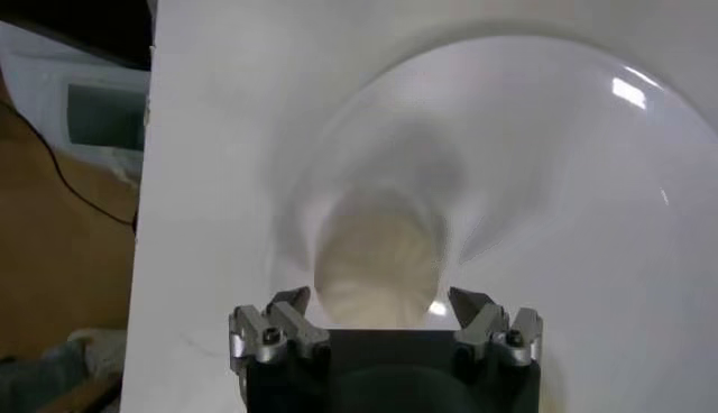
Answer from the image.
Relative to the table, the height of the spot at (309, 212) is 1.7cm.
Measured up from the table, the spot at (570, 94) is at 1.7cm.
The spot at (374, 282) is 1.5cm above the table.
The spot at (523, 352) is 13.8cm above the table.
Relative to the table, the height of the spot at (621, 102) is 1.8cm.
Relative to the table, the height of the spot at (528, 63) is 2.2cm.
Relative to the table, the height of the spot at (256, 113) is 0.0cm.
